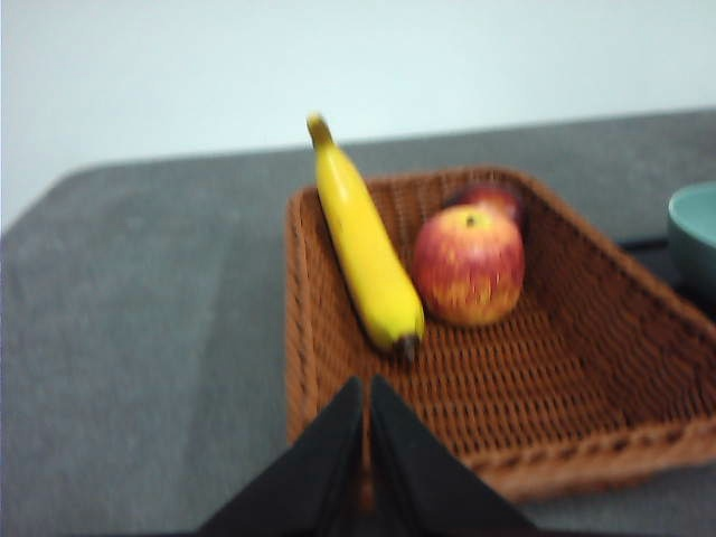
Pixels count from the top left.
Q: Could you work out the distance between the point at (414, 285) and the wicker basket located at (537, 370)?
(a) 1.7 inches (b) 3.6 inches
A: b
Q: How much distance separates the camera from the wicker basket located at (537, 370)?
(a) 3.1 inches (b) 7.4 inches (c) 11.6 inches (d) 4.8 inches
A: c
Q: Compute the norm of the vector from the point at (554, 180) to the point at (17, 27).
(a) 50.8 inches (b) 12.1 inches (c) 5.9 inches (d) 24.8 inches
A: d
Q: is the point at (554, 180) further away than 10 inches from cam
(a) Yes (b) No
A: a
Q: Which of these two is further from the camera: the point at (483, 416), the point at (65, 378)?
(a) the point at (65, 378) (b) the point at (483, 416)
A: a
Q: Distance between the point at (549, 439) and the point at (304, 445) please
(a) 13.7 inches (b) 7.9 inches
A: b
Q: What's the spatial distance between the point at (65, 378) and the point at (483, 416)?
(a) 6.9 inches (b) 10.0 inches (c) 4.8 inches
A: b
